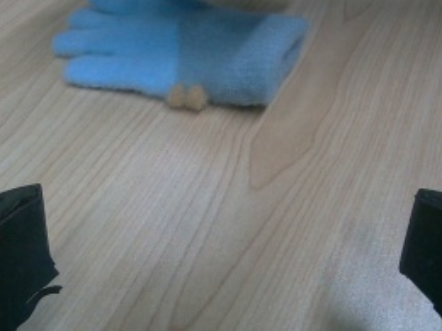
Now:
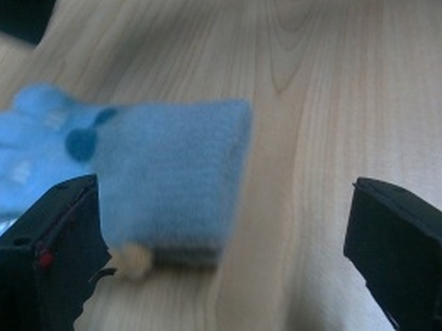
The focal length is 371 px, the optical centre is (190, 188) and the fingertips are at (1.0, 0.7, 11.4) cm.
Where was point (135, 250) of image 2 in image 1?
[198, 90]
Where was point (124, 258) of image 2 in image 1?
[187, 95]
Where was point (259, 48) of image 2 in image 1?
out of view
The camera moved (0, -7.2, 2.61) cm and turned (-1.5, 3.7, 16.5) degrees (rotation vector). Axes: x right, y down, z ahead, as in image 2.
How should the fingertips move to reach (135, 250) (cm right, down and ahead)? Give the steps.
Same point in image 1: (198, 90)
Lens distortion: small
Corrected for the turn = (198, 90) rotated by (1.5, -3.7, -16.5) degrees = (144, 85)
Disparity in y = 85 - 250 = -165 px
Pixels from centre = 85 - 188 = -103 px
Depth = (focal length · move down - pixels from centre · move ahead) / disparity = (371 · (-7.2) - (-103) · 2.61) / (-165) = (-2671.2 - (-268.83)) / (-165) = -2402.37 / (-165) = 14.6 cm
Right of the camera = (x - centre x) · depth / focal length = (135 - 190) · 14.6 / 371 = -2.2 cm
Down from the camera = (y - centre y) · depth / focal length = (250 - 188) · 14.6 / 371 = 2.4 cm
Offset = (right, down, depth) - fingertips = (-2.2, 2.4, 14.6) - (1.0, 0.7, 11.4) = (-3.2, 1.7, 3.2) cm
If I closed now, would that point be between the fingertips? no
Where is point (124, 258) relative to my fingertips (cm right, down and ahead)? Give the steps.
Same point in image 1: (187, 95)
Lens distortion: small
Corrected for the turn = (187, 95) rotated by (1.5, -3.7, -16.5) degrees = (135, 92)
Disparity in y = 92 - 258 = -166 px
Pixels from centre = 92 - 188 = -96 px
Depth = (focal length · move down - pixels from centre · move ahead) / disparity = (371 · (-7.2) - (-96) · 2.61) / (-166) = (-2671.2 - (-250.56)) / (-166) = -2420.64 / (-166) = 14.6 cm
Right of the camera = (x - centre x) · depth / focal length = (124 - 190) · 14.6 / 371 = -2.6 cm
Down from the camera = (y - centre y) · depth / focal length = (258 - 188) · 14.6 / 371 = 2.8 cm
Offset = (right, down, depth) - fingertips = (-2.6, 2.8, 14.6) - (1.0, 0.7, 11.4) = (-3.6, 2.1, 3.2) cm
If I closed now, would that point be between the fingertips? no
